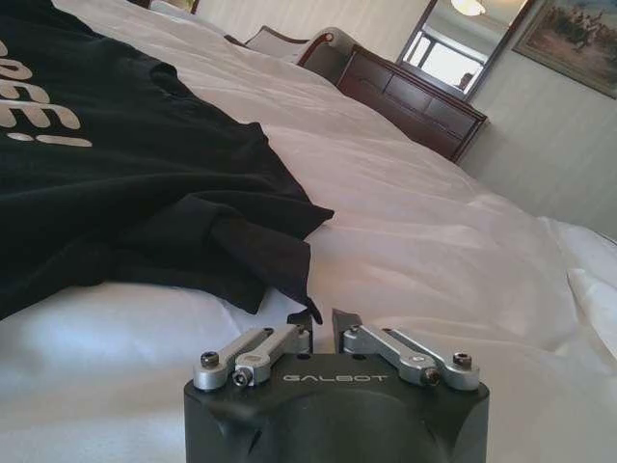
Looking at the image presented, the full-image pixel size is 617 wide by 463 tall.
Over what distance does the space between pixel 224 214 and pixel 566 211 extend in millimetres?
3317

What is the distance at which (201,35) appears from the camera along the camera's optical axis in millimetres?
888

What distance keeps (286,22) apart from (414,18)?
1234 millimetres

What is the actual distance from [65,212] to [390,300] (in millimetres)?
222

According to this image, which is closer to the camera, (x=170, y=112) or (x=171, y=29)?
(x=170, y=112)

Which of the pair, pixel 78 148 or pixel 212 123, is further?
pixel 212 123

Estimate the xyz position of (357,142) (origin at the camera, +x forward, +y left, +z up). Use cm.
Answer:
(77.3, -10.8, 18.8)

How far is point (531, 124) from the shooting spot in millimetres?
2859

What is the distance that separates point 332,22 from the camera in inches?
134.92

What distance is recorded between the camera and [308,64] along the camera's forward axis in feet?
9.514

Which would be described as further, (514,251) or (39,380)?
(514,251)

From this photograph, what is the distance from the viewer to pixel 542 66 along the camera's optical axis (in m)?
2.755

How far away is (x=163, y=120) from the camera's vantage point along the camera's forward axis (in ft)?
1.193

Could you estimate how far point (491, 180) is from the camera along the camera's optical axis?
3.050 metres

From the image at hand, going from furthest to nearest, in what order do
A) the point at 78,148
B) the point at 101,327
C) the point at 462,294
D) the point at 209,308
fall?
the point at 462,294, the point at 78,148, the point at 209,308, the point at 101,327

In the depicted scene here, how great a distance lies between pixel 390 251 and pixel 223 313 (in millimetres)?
218

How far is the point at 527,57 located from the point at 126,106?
128.77 inches

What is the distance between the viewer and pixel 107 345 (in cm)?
16.2

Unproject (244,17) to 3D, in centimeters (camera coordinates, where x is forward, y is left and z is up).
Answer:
(384.5, 61.4, 221.9)

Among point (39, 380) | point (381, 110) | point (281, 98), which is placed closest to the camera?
point (39, 380)

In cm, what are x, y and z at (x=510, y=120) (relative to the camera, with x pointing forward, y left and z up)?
(291.9, -160.4, 88.9)

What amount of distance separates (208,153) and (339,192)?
16.5 cm

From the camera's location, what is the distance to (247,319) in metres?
0.208
